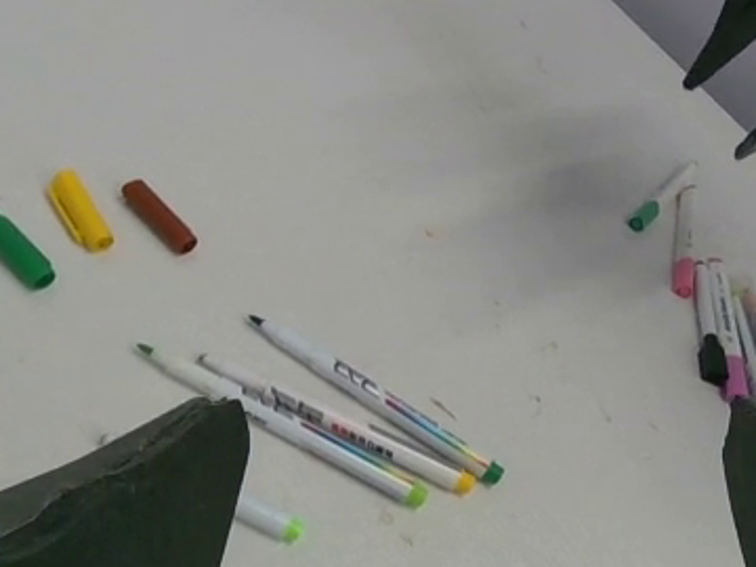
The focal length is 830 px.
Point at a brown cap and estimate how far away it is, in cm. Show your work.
Pixel: (139, 196)
Endpoints: (126, 184), (191, 249)
Apparent size = √((191 − 126)² + (249 − 184)²) = 92 px
True size ≈ 4.5 cm
Distance from the camera = focal length × true size ÷ apparent size = 830 × 4.5 ÷ 92 = 40.6 cm
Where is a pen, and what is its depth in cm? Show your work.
Pixel: (318, 362)
Endpoints: (252, 315), (498, 479)
Apparent size = √((498 − 252)² + (479 − 315)²) = 296 px
True size ≈ 13.4 cm
Distance from the camera = focal length × true size ÷ apparent size = 830 × 13.4 ÷ 296 = 37.6 cm
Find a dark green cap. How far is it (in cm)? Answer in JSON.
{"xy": [1, 236], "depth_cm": 33.6}
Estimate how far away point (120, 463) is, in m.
0.108
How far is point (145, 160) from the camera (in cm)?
40.8
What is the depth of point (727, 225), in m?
0.628
